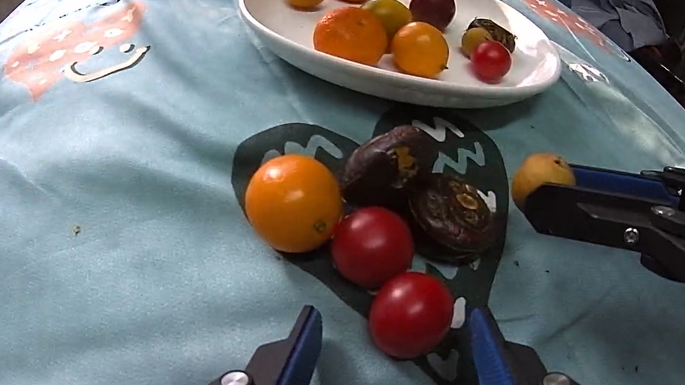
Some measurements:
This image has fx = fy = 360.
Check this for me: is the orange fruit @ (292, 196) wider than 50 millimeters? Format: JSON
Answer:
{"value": false}
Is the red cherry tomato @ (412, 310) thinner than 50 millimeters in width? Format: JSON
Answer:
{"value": true}
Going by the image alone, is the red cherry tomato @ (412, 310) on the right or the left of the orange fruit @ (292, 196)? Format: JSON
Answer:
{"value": "right"}
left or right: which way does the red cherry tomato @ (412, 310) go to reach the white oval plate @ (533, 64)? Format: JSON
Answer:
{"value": "right"}
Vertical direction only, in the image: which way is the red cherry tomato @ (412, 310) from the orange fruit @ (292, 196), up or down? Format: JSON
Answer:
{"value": "down"}
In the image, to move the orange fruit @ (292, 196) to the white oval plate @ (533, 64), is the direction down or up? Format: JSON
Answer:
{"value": "up"}
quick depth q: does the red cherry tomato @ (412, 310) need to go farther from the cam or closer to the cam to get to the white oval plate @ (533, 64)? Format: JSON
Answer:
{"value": "farther"}
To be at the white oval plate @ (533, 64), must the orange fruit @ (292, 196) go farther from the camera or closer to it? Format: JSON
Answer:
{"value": "farther"}
